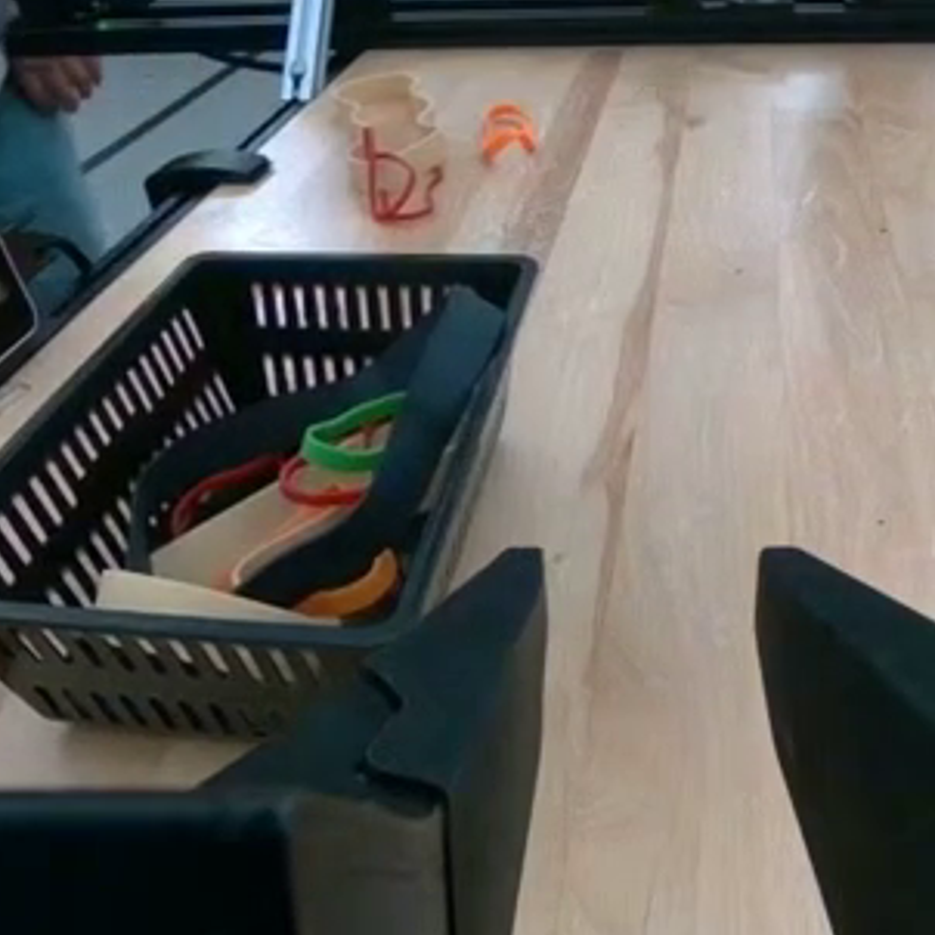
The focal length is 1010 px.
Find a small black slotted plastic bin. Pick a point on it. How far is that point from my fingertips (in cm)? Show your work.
Where the fingertips would meet: pixel (646, 581), depth ≈ 10.9 cm
Small black slotted plastic bin: pixel (258, 326), depth ≈ 31.9 cm
Forward = object depth − fingertip depth = 31.9 − 10.9 = 21.0 cm
Right of the fingertips ≈ -10.3 cm
Down from the fingertips ≈ -4.5 cm
Straight-line distance = √(forward² + right² + down²) = √(21.0² + (-10.3)² + (-4.5)²) = 23.8 cm
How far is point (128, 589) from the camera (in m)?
0.203
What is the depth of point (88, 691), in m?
0.212
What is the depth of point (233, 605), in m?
0.203
